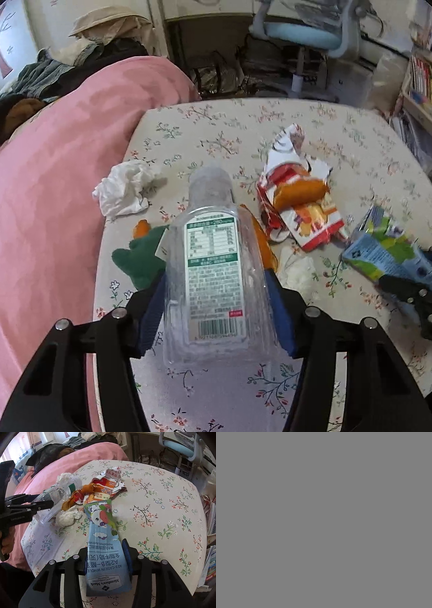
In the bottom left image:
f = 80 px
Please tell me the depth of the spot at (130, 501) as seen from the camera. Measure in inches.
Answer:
6.6 inches.
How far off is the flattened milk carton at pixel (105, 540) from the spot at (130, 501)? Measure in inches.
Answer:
4.4 inches.
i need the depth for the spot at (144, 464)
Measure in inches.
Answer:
9.6 inches.
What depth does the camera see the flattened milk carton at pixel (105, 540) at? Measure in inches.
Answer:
3.6 inches.
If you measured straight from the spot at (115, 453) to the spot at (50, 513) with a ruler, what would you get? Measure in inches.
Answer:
21.8 inches.
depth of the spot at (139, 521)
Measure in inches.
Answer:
5.6 inches.
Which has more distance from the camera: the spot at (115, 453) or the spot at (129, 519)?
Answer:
The spot at (115, 453).
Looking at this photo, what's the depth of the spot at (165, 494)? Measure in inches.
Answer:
6.4 inches.
